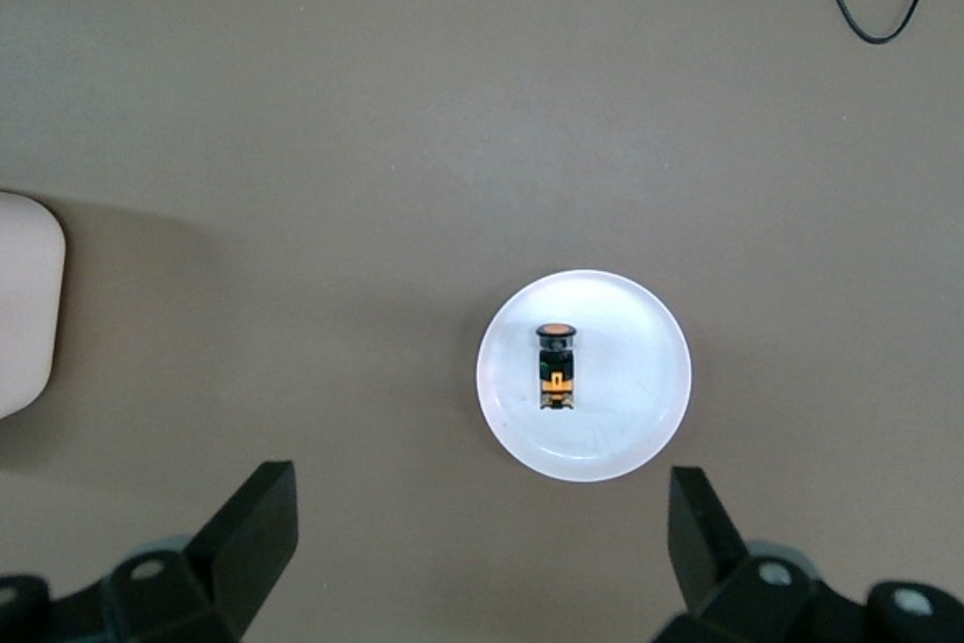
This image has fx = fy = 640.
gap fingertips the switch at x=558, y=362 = 37.0 cm
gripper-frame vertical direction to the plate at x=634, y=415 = down
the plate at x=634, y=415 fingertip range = 42.2 cm
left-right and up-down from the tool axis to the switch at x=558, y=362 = right by 3.7 cm, then down by 7.5 cm
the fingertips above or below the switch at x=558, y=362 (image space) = below
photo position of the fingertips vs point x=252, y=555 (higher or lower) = higher
